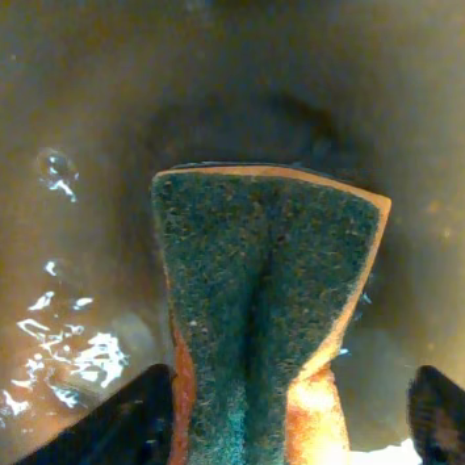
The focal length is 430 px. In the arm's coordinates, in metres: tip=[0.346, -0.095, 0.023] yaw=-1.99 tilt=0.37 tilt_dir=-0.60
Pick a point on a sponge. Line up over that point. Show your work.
Sponge: at (269, 230)
Spot straight below the gripper: (287, 388)
Gap right in the image: about -0.005 m
Gap up in the image: about 0.035 m
Image right, in the arm's axes = (cos(yaw), sin(yaw)) = (cos(-1.99), sin(-1.99)) = (-0.407, -0.913)
Image up, in the arm's axes = (-sin(yaw), cos(yaw)) = (0.913, -0.407)
Move = gap right * image right + gap up * image up = -0.005 * (-0.407, -0.913) + 0.035 * (0.913, -0.407) = (0.034, -0.010) m
Target = tip + move = (0.346, -0.095) + (0.034, -0.010) = (0.380, -0.105) m
Length of the move = sqrt(0.034^2 + (-0.010)^2) = 0.035 m
Already lined up (within 0.02 m)? 0.035 >= 0.02, so no
